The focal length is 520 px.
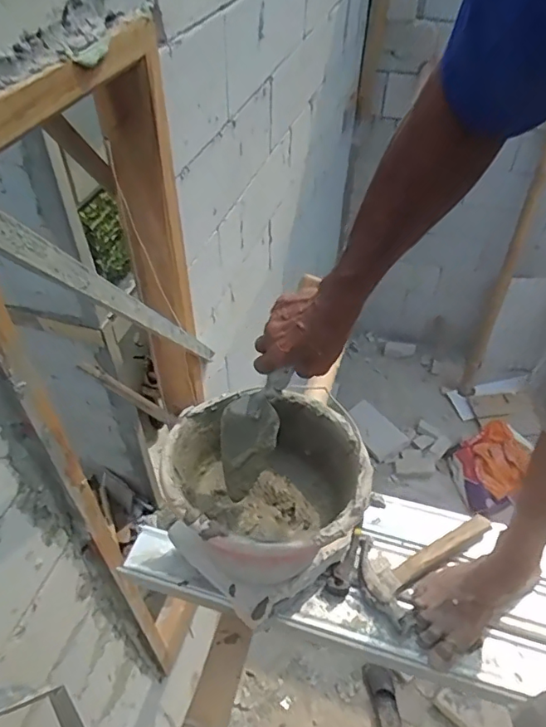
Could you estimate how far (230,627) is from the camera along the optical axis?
74.2cm

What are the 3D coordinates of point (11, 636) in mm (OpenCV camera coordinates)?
(-406, 422, 771)

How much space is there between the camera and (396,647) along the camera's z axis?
699mm

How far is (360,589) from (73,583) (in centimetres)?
53.1

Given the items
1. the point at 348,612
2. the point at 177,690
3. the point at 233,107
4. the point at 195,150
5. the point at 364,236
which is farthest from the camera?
the point at 177,690

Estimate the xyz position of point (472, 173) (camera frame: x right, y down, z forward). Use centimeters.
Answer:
(17.0, -16.1, 45.7)

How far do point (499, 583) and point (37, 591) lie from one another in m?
0.70

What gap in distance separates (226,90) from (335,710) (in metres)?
2.31

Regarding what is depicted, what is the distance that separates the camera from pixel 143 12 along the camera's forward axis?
0.76 meters

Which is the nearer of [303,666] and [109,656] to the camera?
[109,656]

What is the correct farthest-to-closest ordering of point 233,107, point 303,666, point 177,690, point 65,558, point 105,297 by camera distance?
point 303,666
point 177,690
point 233,107
point 65,558
point 105,297

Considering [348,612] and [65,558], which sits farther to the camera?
[65,558]

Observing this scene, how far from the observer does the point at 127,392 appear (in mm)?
1276

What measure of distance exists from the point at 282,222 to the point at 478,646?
1.44 meters

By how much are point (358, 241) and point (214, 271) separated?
2.804 feet

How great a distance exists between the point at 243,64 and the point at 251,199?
341mm

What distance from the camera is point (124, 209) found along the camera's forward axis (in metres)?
0.88

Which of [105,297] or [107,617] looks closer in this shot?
[105,297]

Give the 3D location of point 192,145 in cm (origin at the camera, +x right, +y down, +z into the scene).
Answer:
(-15.7, -41.5, 100.4)

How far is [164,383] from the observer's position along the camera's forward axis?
133.4 cm

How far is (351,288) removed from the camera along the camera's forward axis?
20.15 inches

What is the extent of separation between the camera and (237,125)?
48.03 inches

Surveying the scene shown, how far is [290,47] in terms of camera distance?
59.17 inches
